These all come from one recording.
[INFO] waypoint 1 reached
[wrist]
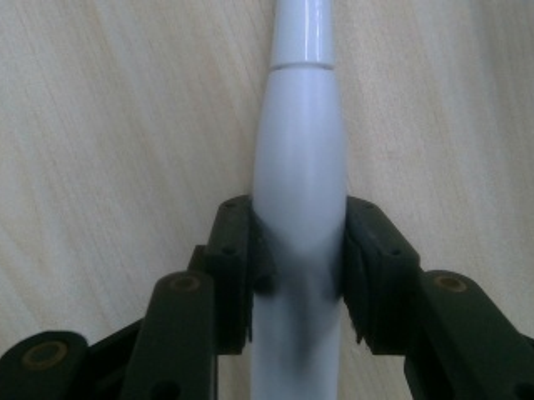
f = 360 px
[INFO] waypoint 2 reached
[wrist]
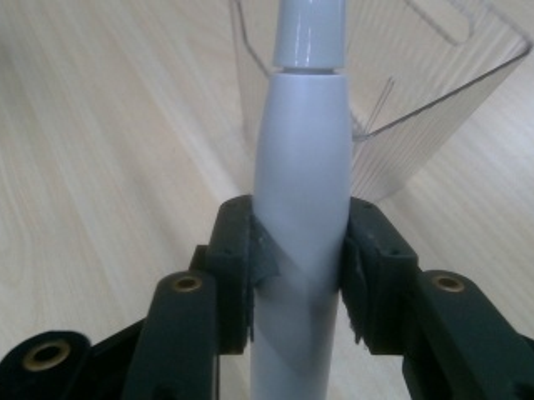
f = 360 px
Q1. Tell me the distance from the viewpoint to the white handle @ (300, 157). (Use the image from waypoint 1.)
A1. 8 centimeters.

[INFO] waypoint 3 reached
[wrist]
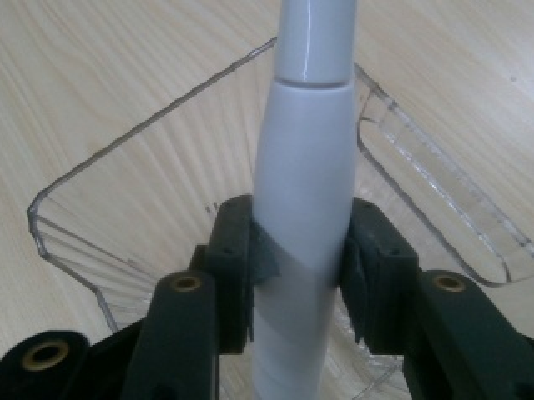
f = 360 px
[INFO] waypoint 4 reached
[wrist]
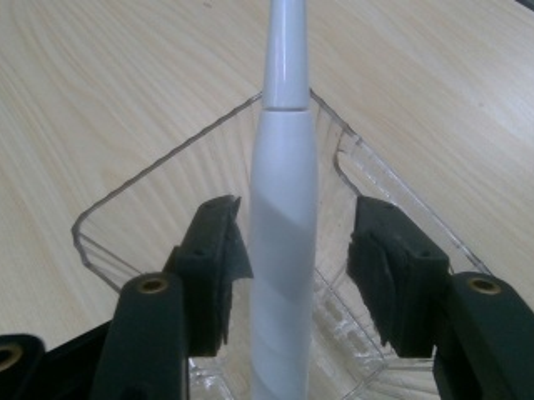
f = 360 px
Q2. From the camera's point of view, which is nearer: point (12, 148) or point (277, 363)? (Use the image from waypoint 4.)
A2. Point (277, 363).

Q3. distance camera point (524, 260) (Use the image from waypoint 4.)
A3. 21 centimeters.

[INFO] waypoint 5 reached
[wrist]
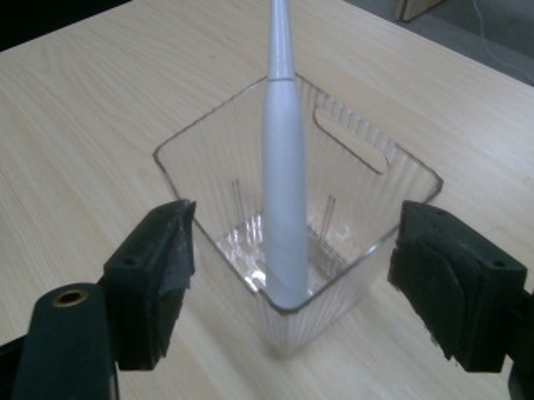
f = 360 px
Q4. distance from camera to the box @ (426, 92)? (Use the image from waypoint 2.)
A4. 20 centimeters.

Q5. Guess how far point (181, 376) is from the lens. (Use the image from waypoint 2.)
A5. 5 centimeters.

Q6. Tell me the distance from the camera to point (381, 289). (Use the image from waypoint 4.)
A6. 8 centimeters.

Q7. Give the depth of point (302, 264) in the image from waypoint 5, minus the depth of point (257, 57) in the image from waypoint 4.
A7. -9 centimeters.

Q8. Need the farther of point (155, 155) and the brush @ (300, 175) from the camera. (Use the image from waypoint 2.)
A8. Point (155, 155).

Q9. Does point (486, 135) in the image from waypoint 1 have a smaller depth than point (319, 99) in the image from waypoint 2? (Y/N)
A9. N.

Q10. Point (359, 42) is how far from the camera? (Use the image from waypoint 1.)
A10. 10 centimeters.

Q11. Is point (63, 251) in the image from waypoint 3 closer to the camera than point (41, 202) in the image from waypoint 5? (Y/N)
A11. Y.

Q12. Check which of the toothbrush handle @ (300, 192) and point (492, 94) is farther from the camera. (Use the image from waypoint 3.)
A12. Point (492, 94).

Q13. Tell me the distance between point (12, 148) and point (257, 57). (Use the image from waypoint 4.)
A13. 19 centimeters.

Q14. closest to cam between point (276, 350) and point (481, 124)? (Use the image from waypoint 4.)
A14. Point (276, 350).

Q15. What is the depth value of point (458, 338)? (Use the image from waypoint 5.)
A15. 7 centimeters.

